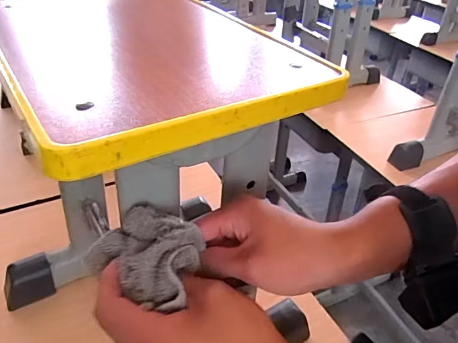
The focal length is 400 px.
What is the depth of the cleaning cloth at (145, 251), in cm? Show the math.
Edge pixels: (86, 255), (186, 299)
Real size ≈ 7.6 cm
Size in pixels = √((186 - 86)² + (299 - 255)²) = 109 px
Distance = focal length · real size / size in pixels = 400 · 7.6 / 109 = 27.9 cm
